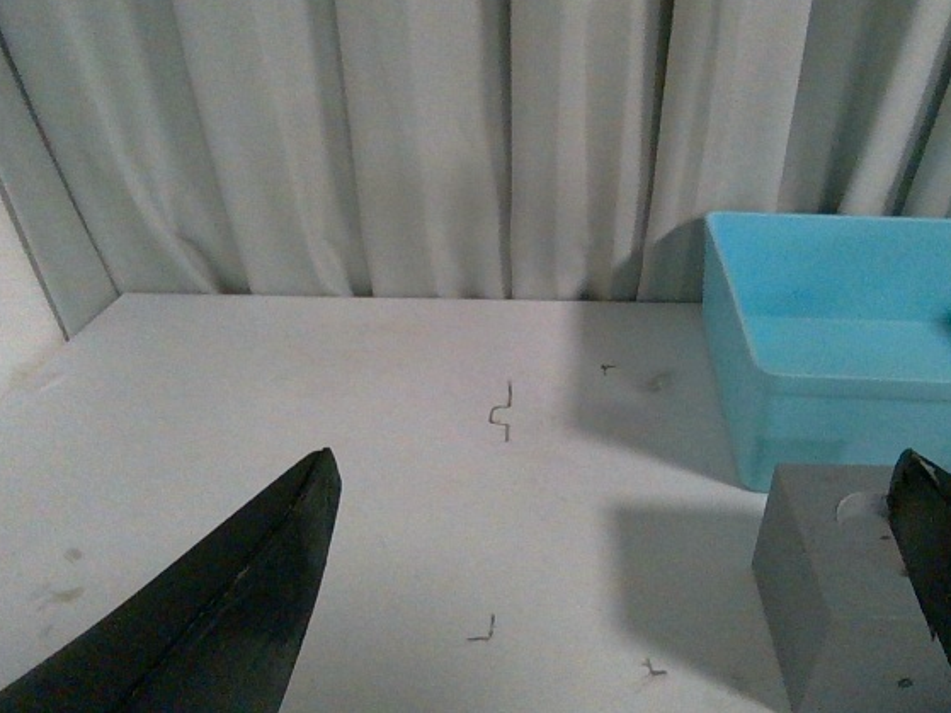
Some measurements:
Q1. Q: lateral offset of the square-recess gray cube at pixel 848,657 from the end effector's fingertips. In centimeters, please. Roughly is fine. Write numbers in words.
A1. twelve centimetres to the right

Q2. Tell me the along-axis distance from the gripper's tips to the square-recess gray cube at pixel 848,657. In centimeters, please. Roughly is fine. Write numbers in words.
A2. ten centimetres

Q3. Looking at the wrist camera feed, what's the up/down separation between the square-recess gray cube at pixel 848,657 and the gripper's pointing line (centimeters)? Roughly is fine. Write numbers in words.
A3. twenty centimetres down

